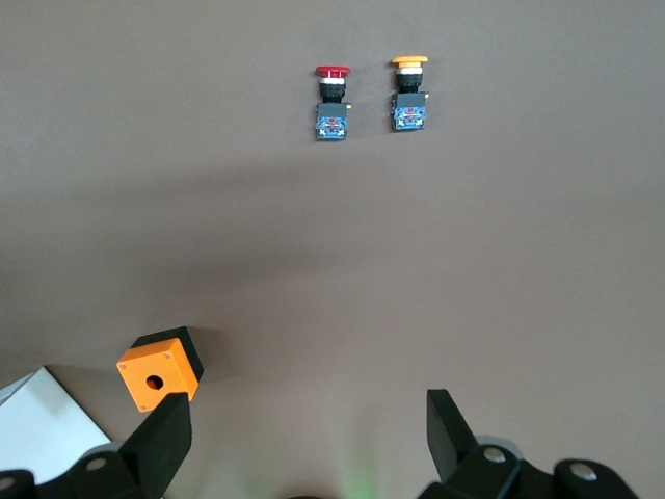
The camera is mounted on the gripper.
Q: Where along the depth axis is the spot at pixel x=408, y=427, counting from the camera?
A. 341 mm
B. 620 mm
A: B
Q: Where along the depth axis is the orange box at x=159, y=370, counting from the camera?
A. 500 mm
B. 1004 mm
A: A
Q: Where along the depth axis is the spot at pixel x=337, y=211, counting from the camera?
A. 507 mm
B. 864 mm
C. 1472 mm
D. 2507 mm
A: A
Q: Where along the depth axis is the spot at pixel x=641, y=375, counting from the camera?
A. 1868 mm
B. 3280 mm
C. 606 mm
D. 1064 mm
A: C
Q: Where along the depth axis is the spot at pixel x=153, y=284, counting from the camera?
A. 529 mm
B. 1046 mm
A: A
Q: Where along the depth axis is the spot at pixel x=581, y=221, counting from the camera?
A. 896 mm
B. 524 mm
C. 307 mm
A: B
